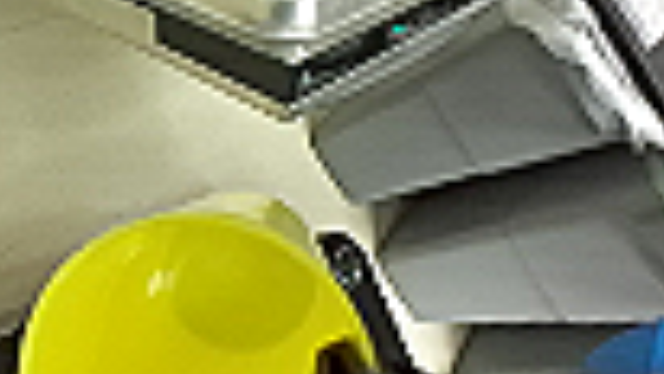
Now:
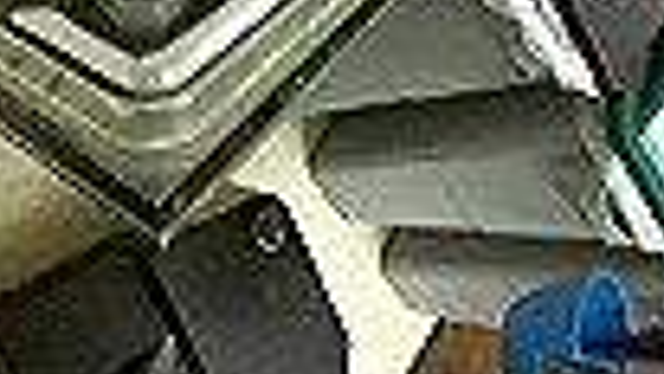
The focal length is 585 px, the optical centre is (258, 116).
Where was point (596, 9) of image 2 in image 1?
[658, 62]
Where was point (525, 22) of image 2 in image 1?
[590, 67]
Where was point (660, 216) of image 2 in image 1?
out of view
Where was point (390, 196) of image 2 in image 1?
[463, 283]
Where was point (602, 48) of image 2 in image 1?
out of view
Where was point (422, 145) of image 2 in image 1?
[495, 221]
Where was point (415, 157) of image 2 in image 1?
[489, 234]
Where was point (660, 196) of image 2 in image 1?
out of view
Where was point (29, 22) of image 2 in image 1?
out of view
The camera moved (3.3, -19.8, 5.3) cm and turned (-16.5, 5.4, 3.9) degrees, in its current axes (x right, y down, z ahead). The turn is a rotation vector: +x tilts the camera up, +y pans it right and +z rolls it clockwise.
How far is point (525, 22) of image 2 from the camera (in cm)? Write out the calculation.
In image 1: (590, 67)
Lens distortion: small
Without the rotation = (590, 67) rotated by (16.5, -5.4, -3.9) degrees = (531, -127)
Disparity in y = -127 - 22 = -149 px
Pixels from centre = -127 - 116 = -243 px
Depth = (focal length · move down - pixels from centre · move ahead) / disparity = (585 · (-19.8) - (-243) · 5.3) / (-149) = (-11583 - (-1287.9)) / (-149) = -10295.1 / (-149) = 69.1 cm
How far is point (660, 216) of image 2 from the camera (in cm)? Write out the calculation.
In image 1: out of view, so can't triangulate
Estimated depth ≈ 75.6 cm
